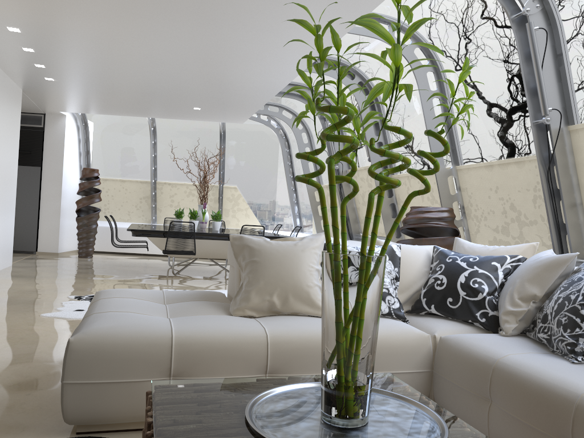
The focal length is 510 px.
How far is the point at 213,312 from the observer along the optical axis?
9.47 ft

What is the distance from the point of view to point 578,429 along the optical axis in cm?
182

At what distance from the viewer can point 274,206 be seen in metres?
12.0

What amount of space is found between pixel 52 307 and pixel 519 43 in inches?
195

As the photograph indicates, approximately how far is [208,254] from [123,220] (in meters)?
4.63

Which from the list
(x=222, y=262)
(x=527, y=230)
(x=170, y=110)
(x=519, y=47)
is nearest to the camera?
(x=519, y=47)

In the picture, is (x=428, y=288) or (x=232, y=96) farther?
(x=232, y=96)

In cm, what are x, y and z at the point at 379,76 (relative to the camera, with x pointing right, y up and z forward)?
(117, 190, 673)

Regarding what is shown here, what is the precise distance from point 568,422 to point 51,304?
492 centimetres

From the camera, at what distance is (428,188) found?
58.7 inches

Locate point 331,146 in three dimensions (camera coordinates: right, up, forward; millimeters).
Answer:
(662, 1204, 8444)

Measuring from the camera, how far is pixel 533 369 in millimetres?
2126

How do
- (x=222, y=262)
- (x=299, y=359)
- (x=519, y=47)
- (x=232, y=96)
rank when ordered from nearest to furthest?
(x=299, y=359), (x=519, y=47), (x=232, y=96), (x=222, y=262)

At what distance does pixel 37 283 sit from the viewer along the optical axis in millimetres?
6632

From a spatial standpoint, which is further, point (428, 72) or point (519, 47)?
point (428, 72)

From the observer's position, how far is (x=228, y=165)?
38.3ft

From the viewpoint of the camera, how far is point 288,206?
12.0 m

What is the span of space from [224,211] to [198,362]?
965 centimetres

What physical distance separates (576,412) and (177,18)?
179 inches

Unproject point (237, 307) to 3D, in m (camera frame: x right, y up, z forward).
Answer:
(-0.31, -0.50, 2.87)

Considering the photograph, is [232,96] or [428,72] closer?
[428,72]

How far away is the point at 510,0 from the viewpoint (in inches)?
160

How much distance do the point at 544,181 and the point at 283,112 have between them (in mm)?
6757
